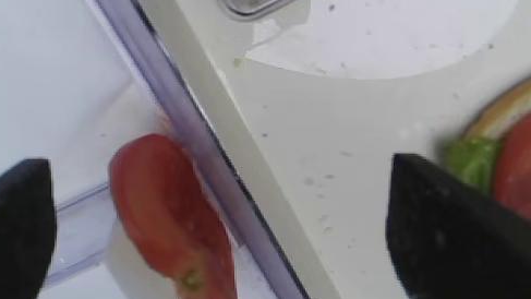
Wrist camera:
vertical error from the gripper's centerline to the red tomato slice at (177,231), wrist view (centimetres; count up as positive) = -5.0
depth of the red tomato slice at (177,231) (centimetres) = 18.7
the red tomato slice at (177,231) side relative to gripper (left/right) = left
